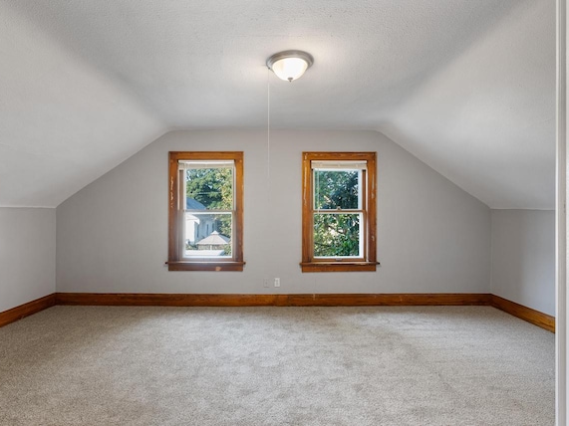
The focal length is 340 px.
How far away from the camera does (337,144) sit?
4.49 metres

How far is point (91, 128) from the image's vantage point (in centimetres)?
318

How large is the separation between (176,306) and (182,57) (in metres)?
3.11

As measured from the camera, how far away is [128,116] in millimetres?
3421

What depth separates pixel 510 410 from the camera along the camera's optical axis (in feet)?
7.00

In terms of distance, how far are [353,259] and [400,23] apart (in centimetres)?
310

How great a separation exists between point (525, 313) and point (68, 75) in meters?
5.06

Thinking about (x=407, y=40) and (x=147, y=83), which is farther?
(x=147, y=83)

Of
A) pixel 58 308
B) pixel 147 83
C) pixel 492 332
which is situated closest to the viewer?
pixel 147 83

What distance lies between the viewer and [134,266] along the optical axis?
4357 mm

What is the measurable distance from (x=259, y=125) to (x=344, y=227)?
1762mm

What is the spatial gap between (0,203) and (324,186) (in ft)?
12.1

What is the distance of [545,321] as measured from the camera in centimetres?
364

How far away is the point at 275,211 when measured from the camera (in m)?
4.42

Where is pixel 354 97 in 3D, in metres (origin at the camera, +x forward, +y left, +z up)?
(3.28, -0.67, 1.12)

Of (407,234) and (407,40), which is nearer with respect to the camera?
(407,40)

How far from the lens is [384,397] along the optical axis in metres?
2.25

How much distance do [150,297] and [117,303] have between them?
45 centimetres

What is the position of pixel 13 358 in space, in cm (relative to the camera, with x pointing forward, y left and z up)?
(270, 224, -121)

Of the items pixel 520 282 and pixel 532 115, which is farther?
pixel 520 282

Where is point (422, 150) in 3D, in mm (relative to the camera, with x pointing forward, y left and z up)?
(4216, -1692, 768)

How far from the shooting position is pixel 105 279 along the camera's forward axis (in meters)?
4.34

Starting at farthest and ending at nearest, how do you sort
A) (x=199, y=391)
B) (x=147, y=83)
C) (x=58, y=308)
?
(x=58, y=308) > (x=147, y=83) > (x=199, y=391)
